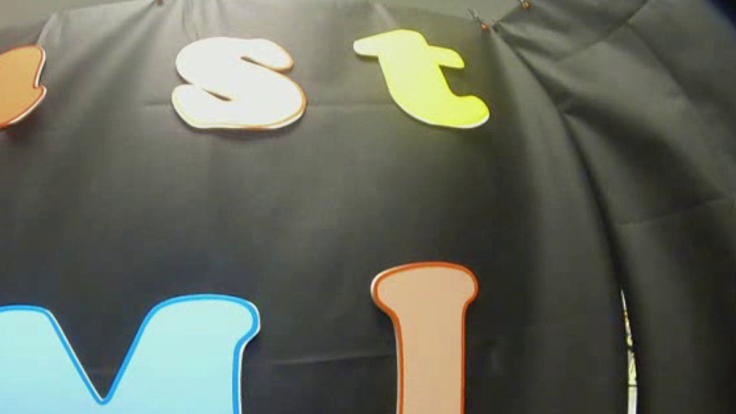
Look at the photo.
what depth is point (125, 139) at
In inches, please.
It's about 19.2 inches away.
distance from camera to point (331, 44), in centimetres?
About 70.3 centimetres.
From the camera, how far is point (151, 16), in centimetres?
Depth: 64.6 centimetres.
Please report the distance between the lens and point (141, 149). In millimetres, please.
Roughly 484 millimetres.
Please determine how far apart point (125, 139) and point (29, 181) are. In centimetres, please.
approx 14.4 centimetres
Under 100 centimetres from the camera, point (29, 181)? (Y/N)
Y
